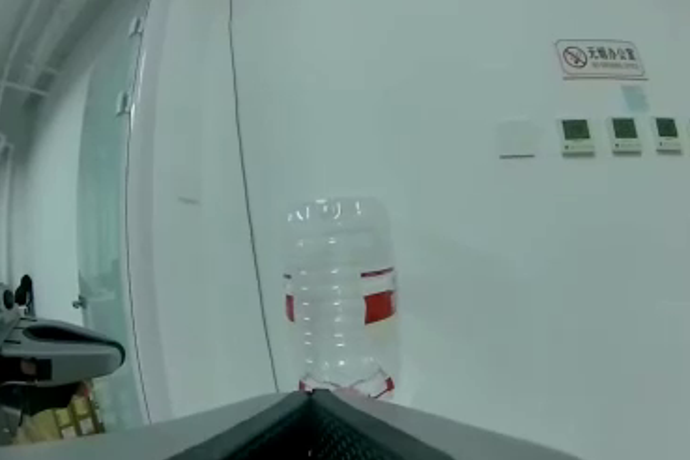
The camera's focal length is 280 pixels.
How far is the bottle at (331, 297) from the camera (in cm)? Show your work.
Actual span ≈ 22.1 cm
Endpoints: (287, 298), (395, 296)
Span in the image = √((395 - 287)² + (298 - 296)²) = 108 px
Depth = focal length · actual span / span in the image = 280 · 22.1 / 108 = 57.3 cm
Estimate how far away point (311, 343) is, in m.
0.593
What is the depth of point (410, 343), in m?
0.697
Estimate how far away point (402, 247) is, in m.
0.702
